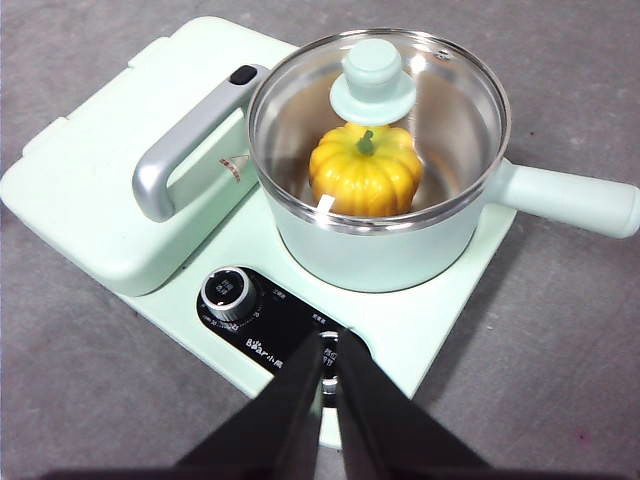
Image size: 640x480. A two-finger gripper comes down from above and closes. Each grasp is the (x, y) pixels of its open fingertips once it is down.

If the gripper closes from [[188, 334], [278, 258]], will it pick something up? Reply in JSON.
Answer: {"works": false, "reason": "blocked"}

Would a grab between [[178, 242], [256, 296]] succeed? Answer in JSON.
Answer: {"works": false, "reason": "blocked"}

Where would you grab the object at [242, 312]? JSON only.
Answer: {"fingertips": [[199, 262], [274, 330]]}

